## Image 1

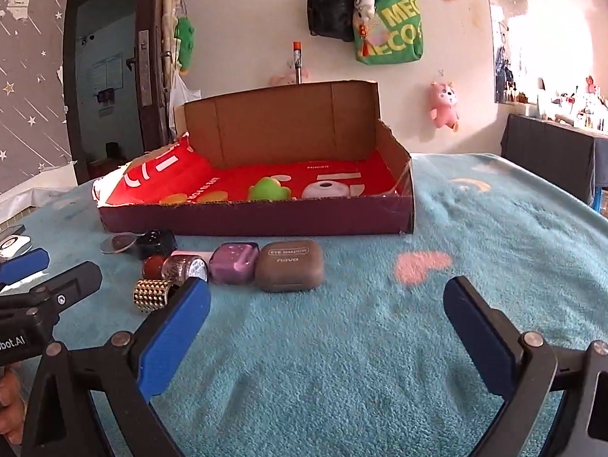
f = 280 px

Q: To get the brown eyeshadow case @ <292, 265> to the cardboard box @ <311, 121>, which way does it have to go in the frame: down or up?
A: Up
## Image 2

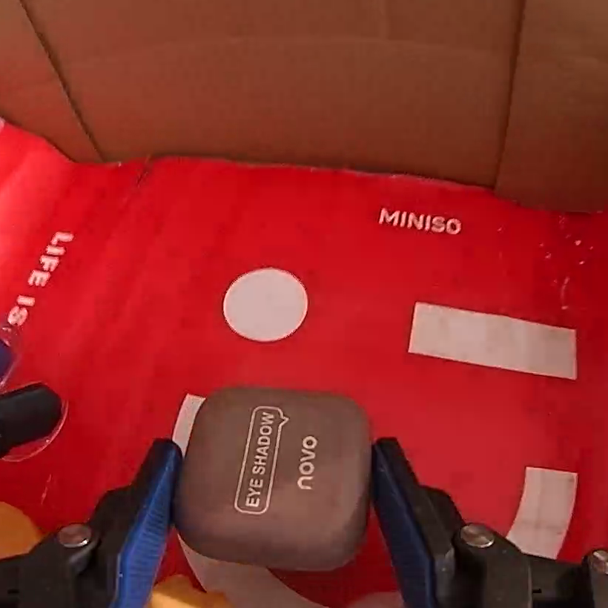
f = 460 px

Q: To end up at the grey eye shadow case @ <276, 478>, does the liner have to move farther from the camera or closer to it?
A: Closer
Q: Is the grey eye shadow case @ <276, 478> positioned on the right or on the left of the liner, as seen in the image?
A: Left
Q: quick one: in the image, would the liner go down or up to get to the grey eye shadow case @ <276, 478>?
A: Down
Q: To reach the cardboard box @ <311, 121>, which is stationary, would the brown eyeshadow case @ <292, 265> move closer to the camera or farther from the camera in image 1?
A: Farther
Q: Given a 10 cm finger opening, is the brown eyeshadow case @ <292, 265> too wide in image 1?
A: No
